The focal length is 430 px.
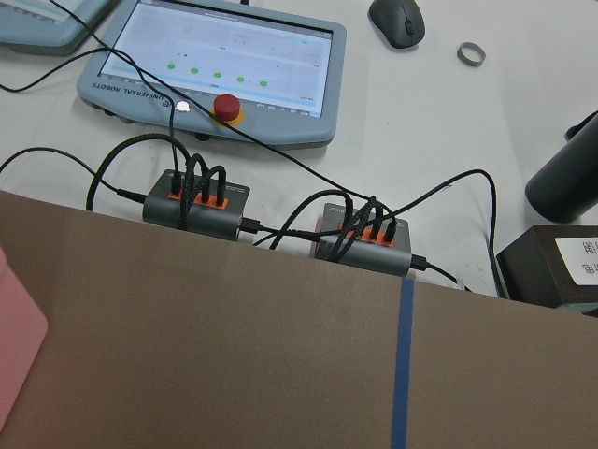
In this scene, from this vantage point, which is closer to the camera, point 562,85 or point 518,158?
point 518,158

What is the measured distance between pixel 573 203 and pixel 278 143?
1.121 feet

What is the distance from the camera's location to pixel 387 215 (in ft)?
1.281

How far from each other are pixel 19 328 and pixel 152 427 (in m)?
0.095

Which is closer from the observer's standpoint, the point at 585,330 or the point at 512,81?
the point at 585,330

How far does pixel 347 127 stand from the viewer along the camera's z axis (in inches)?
21.61

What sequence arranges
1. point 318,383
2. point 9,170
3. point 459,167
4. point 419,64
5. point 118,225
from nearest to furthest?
point 318,383, point 118,225, point 9,170, point 459,167, point 419,64

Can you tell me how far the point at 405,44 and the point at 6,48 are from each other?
534 mm

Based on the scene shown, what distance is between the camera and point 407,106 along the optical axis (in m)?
0.585

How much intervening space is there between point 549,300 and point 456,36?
0.457 meters

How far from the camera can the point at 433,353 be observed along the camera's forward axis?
0.310m

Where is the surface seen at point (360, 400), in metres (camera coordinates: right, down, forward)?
(0.040, 0.118, 0.286)

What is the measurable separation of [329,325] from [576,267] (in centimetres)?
26.6

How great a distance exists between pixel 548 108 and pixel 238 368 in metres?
0.589

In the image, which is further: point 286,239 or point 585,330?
point 286,239

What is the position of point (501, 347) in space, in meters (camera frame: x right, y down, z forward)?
(0.149, 0.092, 0.320)

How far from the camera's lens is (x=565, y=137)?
23.65 inches

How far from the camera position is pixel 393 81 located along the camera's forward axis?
0.606 meters

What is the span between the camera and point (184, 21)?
1.847 ft

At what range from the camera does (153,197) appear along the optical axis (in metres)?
0.422

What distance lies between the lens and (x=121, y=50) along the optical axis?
52.1cm

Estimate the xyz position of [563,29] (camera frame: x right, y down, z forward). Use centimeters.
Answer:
(45.3, -33.3, 73.8)

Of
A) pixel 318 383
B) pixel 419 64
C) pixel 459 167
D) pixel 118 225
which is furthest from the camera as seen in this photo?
pixel 419 64
